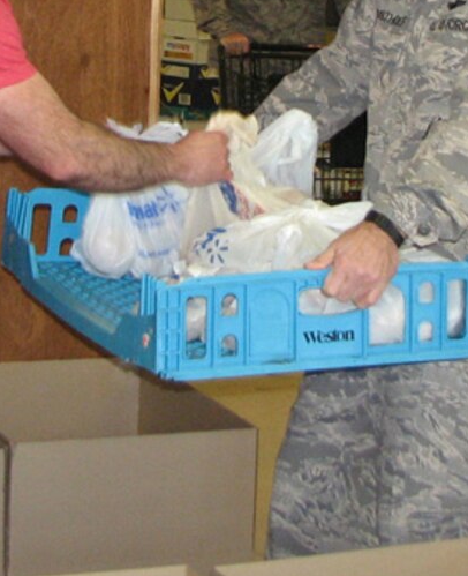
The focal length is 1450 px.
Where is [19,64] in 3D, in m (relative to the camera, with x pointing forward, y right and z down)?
(2.13, -0.32, -0.33)

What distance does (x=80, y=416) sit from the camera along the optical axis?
12.3 feet

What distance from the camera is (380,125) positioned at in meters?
2.73

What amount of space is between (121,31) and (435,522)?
5.42 ft

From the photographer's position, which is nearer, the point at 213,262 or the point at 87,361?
the point at 213,262

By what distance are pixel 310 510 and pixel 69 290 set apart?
0.73 metres

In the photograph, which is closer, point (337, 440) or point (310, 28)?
point (337, 440)

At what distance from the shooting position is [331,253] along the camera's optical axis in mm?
2091

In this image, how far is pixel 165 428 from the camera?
3.65 m

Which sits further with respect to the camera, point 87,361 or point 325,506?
point 87,361

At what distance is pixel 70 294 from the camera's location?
2.39 m

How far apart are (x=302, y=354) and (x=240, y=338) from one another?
10cm

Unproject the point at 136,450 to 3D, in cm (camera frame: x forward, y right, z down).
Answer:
(307, -21, 34)

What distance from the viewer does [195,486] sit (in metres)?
3.13

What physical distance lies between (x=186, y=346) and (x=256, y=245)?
0.28 metres

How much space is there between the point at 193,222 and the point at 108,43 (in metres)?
1.28

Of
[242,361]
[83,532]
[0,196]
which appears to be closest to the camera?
[242,361]

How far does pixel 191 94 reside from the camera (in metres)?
9.82

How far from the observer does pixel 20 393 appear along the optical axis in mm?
3611

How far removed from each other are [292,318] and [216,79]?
7.57 meters

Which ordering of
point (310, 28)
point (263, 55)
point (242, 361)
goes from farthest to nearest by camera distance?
point (310, 28), point (263, 55), point (242, 361)

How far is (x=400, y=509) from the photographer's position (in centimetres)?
259

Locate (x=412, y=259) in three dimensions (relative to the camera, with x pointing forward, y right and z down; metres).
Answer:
(2.28, 0.28, -0.05)
